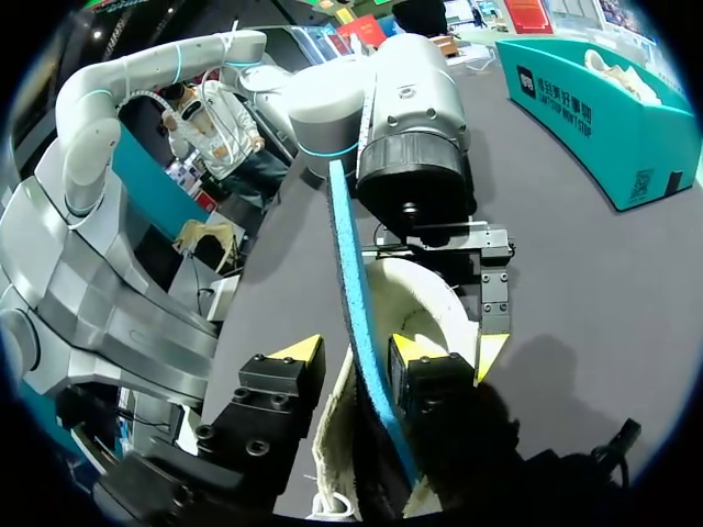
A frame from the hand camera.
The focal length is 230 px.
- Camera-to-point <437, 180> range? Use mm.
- 110 millimetres
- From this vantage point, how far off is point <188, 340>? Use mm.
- 527 millimetres
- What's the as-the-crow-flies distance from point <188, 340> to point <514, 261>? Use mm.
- 781 millimetres
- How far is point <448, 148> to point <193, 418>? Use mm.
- 1017 millimetres
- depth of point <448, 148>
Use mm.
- 112 millimetres
